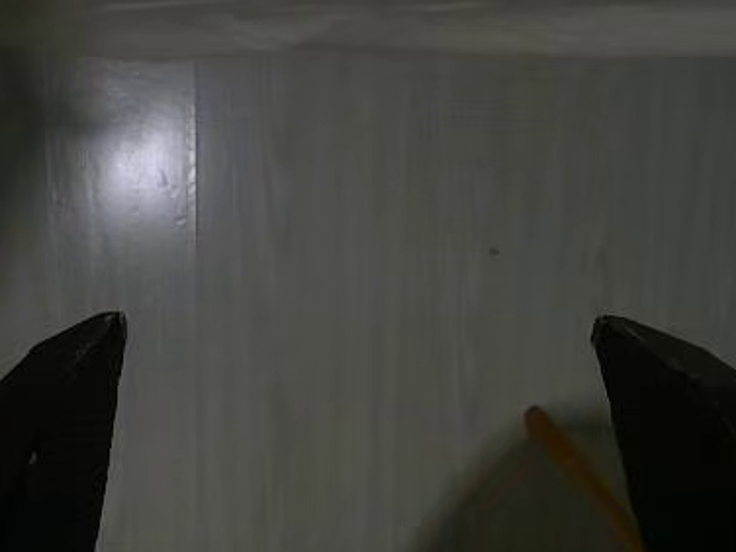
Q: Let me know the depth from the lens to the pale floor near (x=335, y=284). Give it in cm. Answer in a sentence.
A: The z-distance from the camera to the pale floor near (x=335, y=284) is 68.8 centimeters.
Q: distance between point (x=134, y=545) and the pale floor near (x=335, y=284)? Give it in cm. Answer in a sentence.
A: The direct distance between point (x=134, y=545) and the pale floor near (x=335, y=284) works out to 28.3 centimeters.
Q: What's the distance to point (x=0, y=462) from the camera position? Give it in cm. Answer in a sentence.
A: The distance between the lens and point (x=0, y=462) is 7.4 centimeters.
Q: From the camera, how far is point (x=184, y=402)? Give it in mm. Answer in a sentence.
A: Point (x=184, y=402) sits 661 millimeters from the camera.
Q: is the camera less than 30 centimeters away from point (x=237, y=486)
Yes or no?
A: no
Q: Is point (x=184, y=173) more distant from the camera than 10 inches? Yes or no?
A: yes
